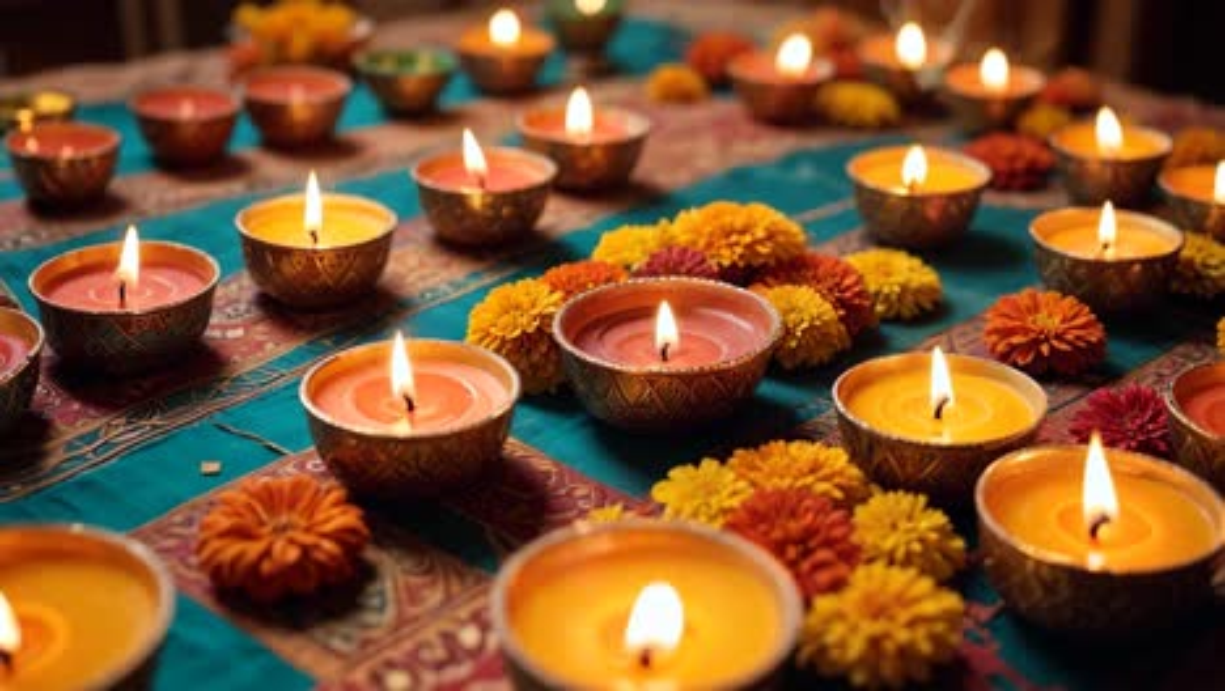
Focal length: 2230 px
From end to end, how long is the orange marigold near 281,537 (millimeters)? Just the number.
54
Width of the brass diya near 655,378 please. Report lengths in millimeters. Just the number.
73
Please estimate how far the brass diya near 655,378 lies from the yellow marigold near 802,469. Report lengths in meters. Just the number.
0.068
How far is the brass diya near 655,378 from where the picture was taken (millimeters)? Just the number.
770
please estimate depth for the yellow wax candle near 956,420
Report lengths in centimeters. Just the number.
77.4
